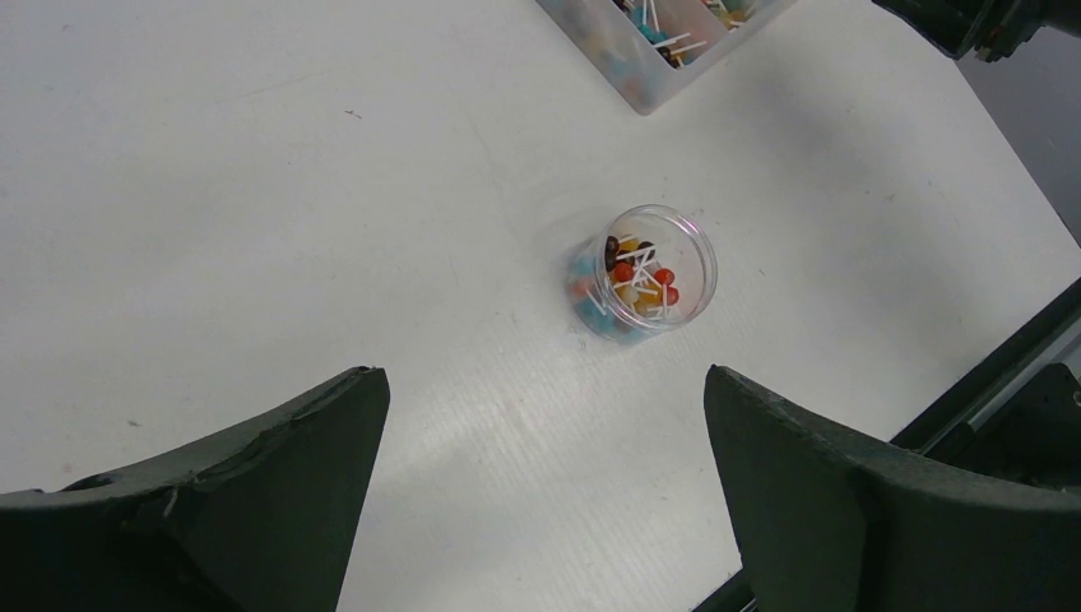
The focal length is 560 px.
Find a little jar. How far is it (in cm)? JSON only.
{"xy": [643, 268], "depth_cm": 37.5}
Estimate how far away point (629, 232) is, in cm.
37.0
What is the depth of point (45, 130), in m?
0.330
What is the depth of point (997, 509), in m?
0.052
